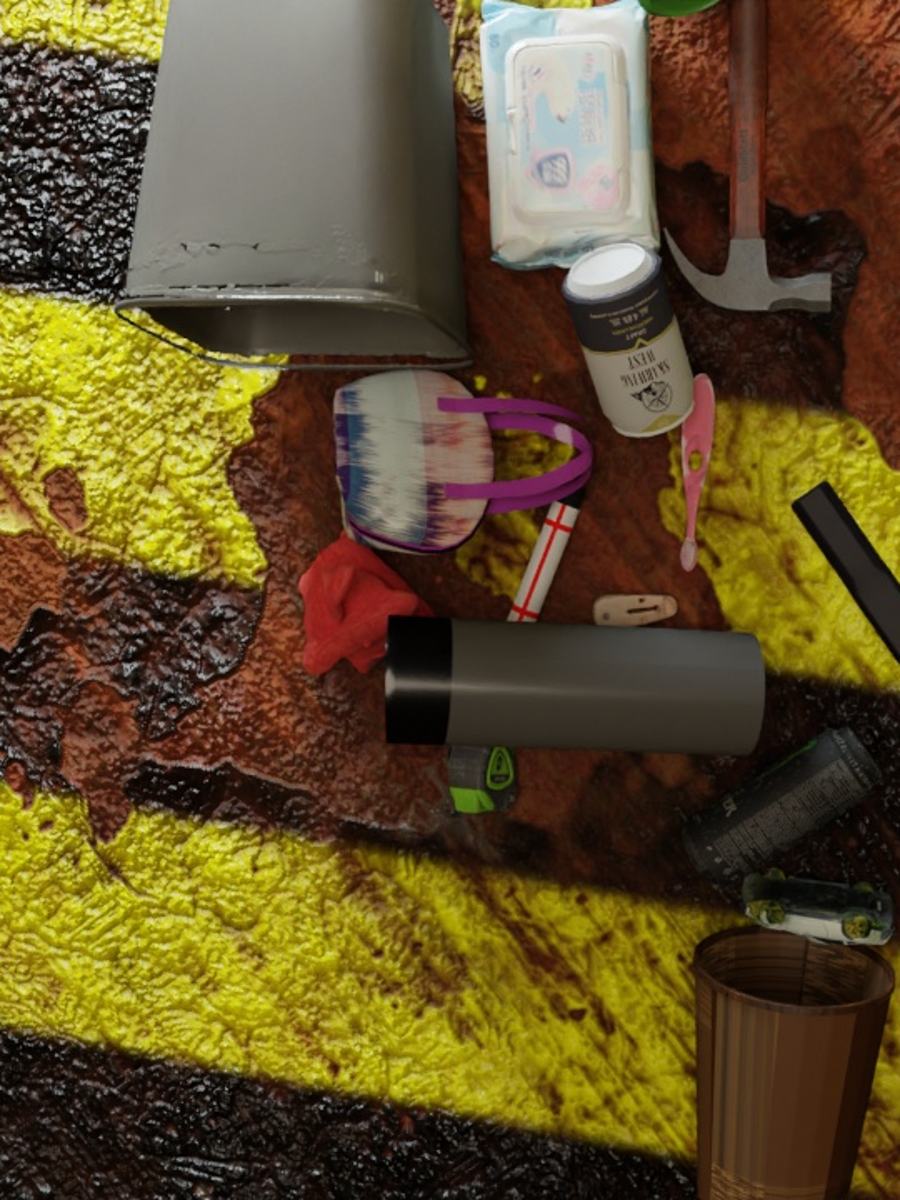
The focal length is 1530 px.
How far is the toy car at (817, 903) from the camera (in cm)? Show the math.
Opposite edges: (741, 896), (894, 920)
Actual span across the line of sight ≈ 10.5 cm
Span in pixels = √((894 - 741)² + (920 - 896)²) = 155 px
Distance from the camera = focal length × actual span / span in pixels = 1530 × 10.5 / 155 = 103.6 cm
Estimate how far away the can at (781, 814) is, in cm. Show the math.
Opposite edges: (694, 865), (868, 751)
Actual span across the line of sight ≈ 14.0 cm
Span in pixels = √((868 - 694)² + (865 - 751)²) = 208 px
Distance from the camera = focal length × actual span / span in pixels = 1530 × 14.0 / 208 = 103.0 cm
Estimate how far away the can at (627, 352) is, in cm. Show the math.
Opposite edges: (601, 246), (664, 432)
Actual span across the line of sight ≈ 12.8 cm
Span in pixels = √((664 - 601)² + (432 - 246)²) = 196 px
Distance from the camera = focal length × actual span / span in pixels = 1530 × 12.8 / 196 = 99.9 cm
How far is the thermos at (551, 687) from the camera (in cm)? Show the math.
Opposite edges: (384, 680), (765, 696)
Actual span across the line of sight ≈ 24.8 cm
Span in pixels = √((765 - 384)² + (696 - 680)²) = 381 px
Distance from the camera = focal length × actual span / span in pixels = 1530 × 24.8 / 381 = 99.6 cm
